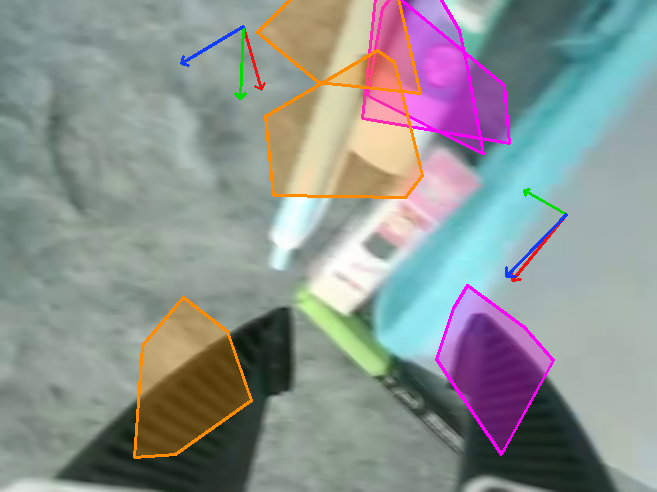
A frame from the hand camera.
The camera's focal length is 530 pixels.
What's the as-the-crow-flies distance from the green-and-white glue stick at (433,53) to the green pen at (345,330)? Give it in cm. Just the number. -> 8.8
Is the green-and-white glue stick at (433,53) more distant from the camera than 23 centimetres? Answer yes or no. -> no
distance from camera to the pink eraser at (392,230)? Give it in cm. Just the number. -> 15.1
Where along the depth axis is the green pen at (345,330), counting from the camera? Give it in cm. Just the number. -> 17.2
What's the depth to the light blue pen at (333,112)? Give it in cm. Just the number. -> 14.4
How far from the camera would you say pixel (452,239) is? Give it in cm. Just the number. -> 15.2
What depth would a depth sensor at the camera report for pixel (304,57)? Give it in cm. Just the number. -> 14.2
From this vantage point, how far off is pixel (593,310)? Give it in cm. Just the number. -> 17.8
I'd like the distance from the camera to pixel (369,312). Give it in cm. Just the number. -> 17.8
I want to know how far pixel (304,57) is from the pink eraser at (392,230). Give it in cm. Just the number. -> 5.3
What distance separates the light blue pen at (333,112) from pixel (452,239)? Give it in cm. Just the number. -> 4.9
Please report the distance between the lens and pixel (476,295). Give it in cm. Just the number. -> 17.5
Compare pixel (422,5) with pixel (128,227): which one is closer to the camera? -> pixel (422,5)
